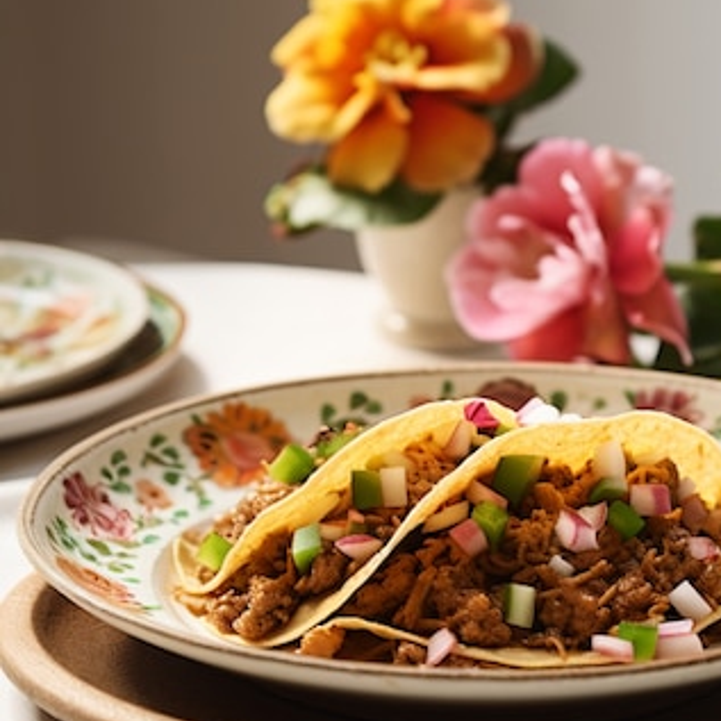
Compared to 5 cm, is the pink carnation at (569,258) wider? Yes or no?
Answer: Yes
Which is nearer to us in this shot, the pink carnation at (569,258) or the taco at (553,553)?
Answer: The taco
